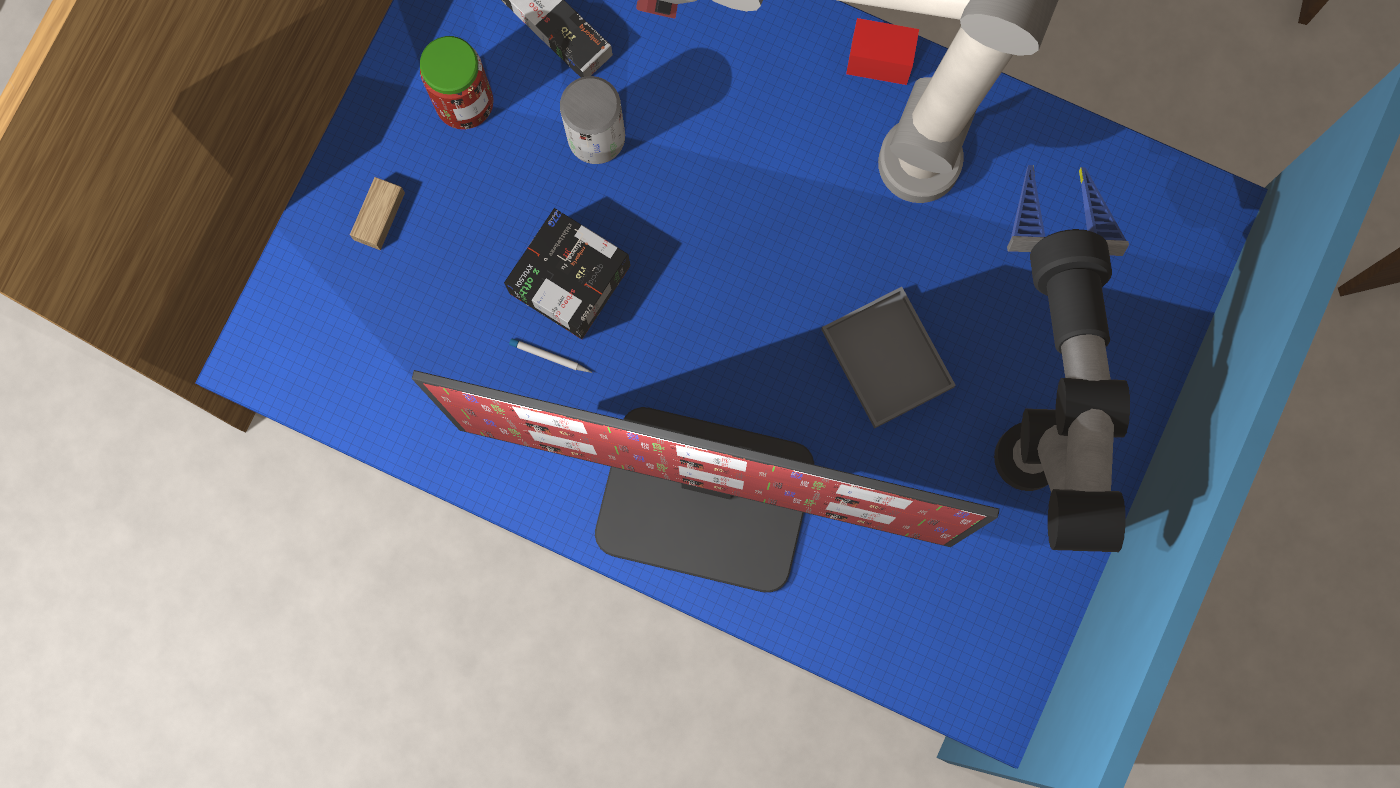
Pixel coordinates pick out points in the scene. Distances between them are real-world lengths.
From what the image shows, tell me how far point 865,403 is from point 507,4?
0.62 meters

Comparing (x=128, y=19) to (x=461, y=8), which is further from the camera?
(x=461, y=8)

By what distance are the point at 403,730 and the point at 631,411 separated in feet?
2.88

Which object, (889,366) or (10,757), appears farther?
(10,757)

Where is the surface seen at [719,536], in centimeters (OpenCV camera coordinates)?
(2.1, 15.7, 207.6)

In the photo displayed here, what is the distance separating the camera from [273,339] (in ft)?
6.97

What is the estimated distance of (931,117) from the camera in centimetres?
191.2

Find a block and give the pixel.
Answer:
(377, 213)

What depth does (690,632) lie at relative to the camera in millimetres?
2772

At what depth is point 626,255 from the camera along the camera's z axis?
81.75 inches

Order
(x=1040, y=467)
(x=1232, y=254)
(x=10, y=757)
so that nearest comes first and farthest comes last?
(x=1040, y=467) < (x=1232, y=254) < (x=10, y=757)

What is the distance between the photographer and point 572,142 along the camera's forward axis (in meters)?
2.10

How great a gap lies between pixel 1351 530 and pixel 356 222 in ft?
5.12

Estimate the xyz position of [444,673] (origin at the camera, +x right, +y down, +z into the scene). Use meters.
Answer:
(-0.374, 0.410, 2.764)

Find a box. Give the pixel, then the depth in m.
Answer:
(567, 273), 2.073 m

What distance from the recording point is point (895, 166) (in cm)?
211.7

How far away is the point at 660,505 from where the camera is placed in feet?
6.83

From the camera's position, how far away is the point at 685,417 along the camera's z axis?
6.883ft

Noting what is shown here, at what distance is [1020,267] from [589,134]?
0.51m
